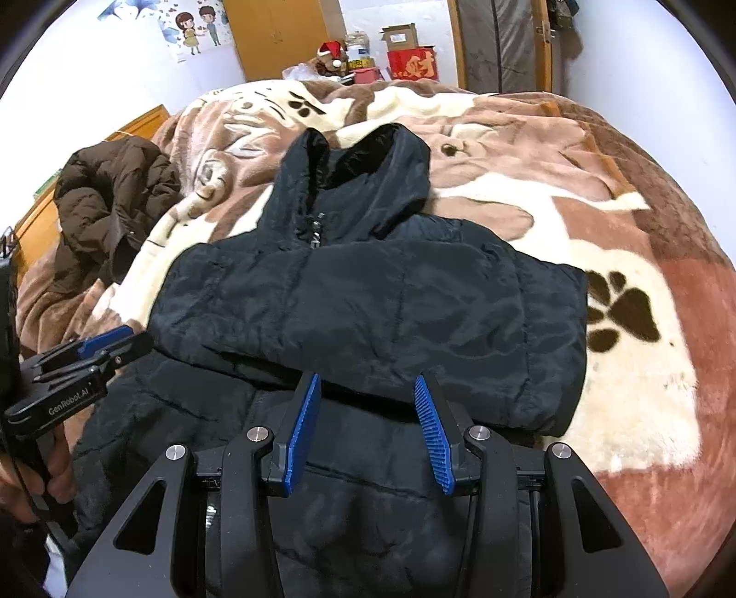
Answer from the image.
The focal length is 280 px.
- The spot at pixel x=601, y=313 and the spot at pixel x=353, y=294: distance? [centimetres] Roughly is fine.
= 27
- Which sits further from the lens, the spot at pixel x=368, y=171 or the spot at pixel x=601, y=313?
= spot at pixel x=368, y=171
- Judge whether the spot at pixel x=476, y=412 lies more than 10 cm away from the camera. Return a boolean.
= True
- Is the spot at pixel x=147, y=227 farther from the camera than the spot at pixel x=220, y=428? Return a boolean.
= True
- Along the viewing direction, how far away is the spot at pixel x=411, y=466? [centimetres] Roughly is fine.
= 17
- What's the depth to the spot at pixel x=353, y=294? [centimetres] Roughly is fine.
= 22
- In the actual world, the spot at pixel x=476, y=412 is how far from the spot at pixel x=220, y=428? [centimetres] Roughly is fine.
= 22
